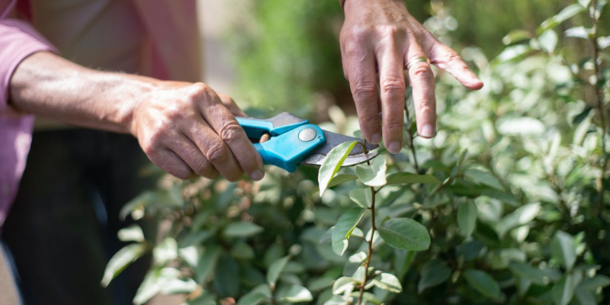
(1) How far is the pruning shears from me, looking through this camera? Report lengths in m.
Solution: About 0.685 m
